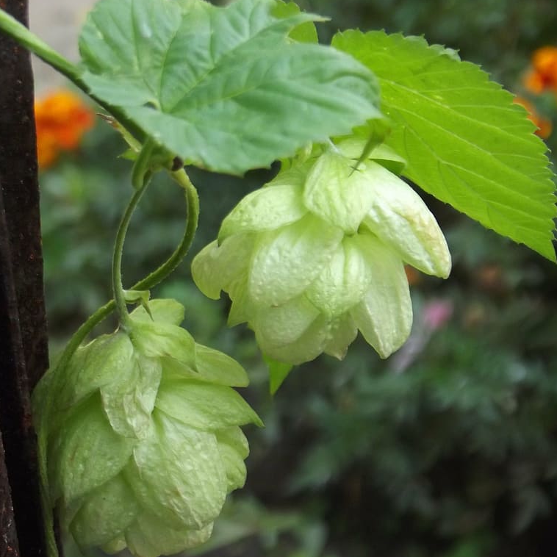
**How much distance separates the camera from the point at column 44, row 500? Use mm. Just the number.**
220

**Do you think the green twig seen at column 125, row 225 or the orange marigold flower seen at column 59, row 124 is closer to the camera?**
green twig

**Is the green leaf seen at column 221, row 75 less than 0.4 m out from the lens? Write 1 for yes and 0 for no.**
1

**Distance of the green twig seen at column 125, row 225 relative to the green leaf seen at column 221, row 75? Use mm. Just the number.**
25

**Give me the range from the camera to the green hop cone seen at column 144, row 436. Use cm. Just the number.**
21.1

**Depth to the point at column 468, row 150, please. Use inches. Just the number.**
8.6

